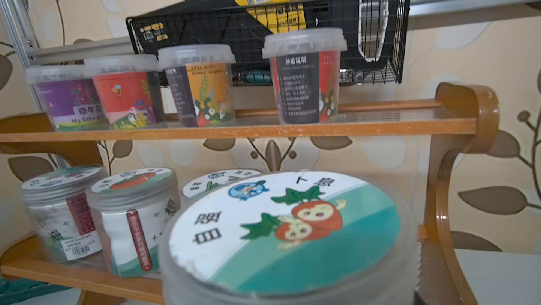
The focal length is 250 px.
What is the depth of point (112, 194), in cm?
23.6
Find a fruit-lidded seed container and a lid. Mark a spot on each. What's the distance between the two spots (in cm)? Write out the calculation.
Fruit-lidded seed container: pixel (290, 255), depth ≈ 5.9 cm
Lid: pixel (318, 39), depth ≈ 18.3 cm
Offset across the image ≈ 10.7 cm
Depth offset = 18.3 - 5.9 = 12.4 cm
Total distance = √(offset across the image² + depth offset²) = √(10.7² + 12.4²) = 16.4 cm
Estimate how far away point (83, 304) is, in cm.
37.5
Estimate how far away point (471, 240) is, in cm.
48.9
